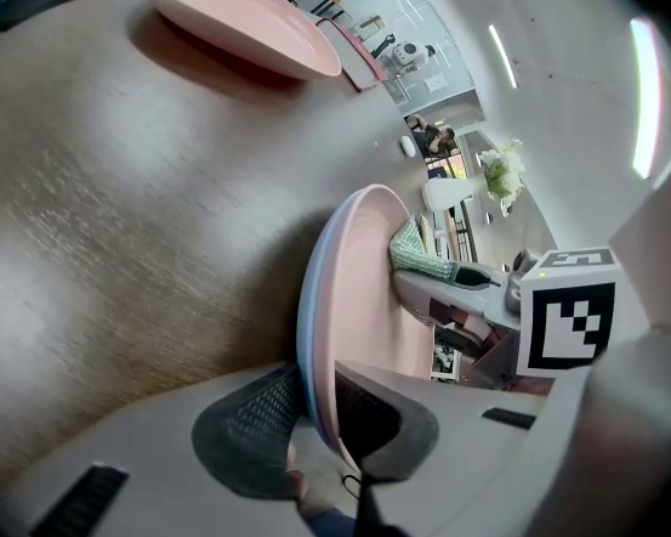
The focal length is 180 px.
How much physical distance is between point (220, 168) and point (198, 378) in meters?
0.11

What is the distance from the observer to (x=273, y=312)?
10.2 centimetres

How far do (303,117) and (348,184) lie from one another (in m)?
0.08

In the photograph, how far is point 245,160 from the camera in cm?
9.9

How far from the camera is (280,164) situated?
0.12m

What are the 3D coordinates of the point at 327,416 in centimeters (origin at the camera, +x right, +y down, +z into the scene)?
(-0.3, 8.3, 8.6)

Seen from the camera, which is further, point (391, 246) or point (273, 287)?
point (391, 246)

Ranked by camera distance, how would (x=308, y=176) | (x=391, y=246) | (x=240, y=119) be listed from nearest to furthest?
(x=240, y=119) < (x=308, y=176) < (x=391, y=246)

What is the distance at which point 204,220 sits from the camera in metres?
0.08

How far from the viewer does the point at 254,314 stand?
0.302 feet

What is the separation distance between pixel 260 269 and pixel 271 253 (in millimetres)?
13

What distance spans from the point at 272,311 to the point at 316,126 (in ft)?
0.61

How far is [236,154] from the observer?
9.4cm

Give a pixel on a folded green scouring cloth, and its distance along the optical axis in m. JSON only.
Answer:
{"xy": [414, 250], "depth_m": 0.184}

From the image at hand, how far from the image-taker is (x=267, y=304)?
0.327ft

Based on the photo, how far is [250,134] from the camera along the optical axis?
0.339 feet

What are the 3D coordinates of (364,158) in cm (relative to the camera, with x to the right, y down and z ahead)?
(4.4, -15.6, 24.1)

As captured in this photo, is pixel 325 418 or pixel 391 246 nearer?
pixel 325 418
